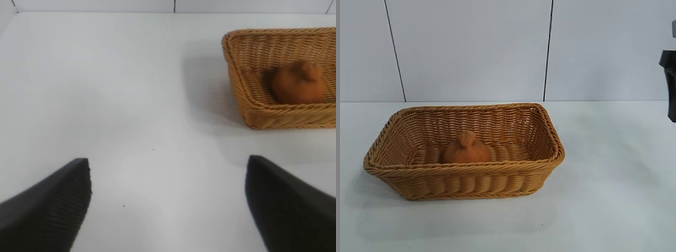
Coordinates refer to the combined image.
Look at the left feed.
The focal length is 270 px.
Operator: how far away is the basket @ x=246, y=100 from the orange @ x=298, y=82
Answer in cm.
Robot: 13.6
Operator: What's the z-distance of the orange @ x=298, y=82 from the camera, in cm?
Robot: 45.7
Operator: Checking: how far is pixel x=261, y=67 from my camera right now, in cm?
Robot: 52.4
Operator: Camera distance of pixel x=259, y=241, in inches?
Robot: 13.4
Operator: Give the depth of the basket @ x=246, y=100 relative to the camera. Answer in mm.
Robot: 380
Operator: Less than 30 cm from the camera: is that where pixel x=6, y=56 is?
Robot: no
